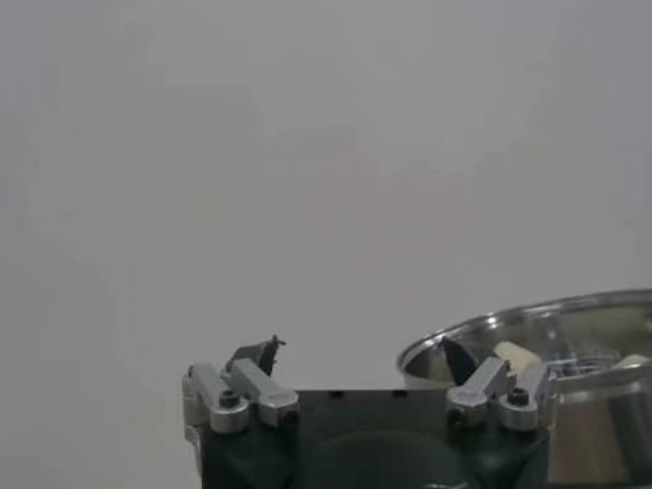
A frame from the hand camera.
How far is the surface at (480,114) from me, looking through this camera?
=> 73.3 cm or so.
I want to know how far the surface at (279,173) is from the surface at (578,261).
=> approx 53.4 cm
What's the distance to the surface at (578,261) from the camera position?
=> The camera is 74.4 cm from the surface at (578,261).
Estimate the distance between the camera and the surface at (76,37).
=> Estimated at 65.8 cm.
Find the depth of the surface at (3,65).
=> Close to 64.4 cm.
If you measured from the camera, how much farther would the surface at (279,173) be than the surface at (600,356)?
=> Around 22.2 cm, I think.
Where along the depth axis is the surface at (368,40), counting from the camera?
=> Roughly 71.6 cm.
